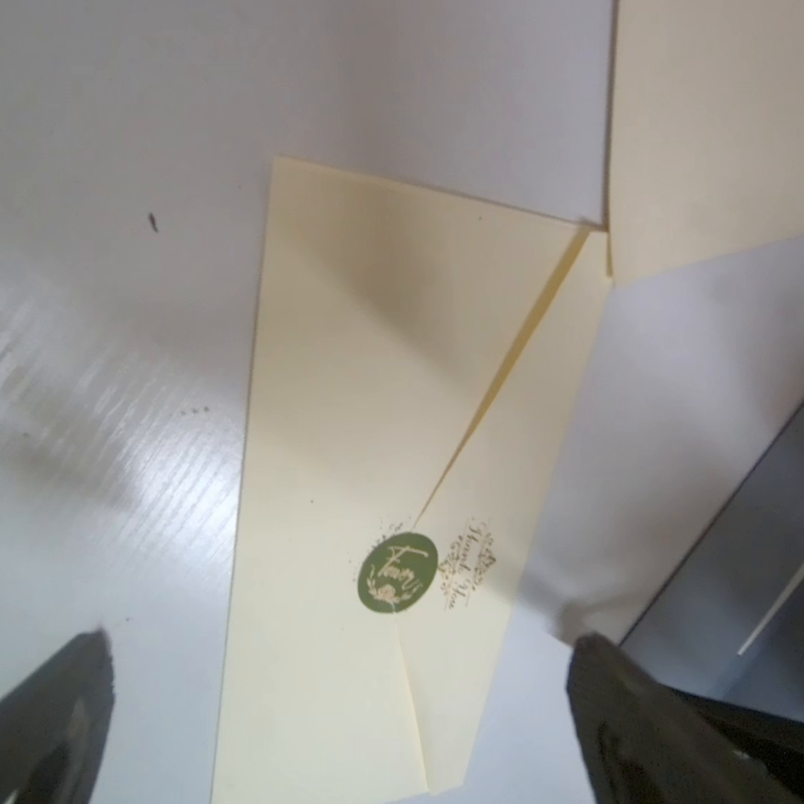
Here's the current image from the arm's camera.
which way from the envelope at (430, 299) are the jaws in the image, right or left?
Options: left | right

left

in the photo, does the round green sticker have to go down or up to get to the envelope?
Options: up | down

up

To widen the gripper's gap from the round green sticker, is a move to the left or to the right needed?
Options: right | left

left

